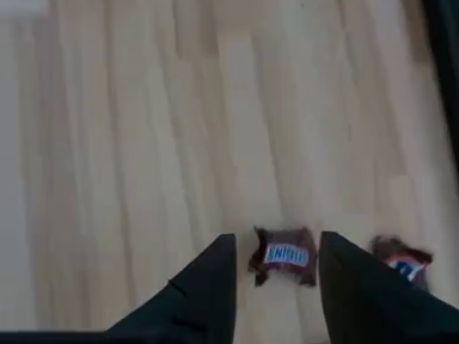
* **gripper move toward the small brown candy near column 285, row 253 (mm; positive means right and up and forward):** (18, -55, 89)
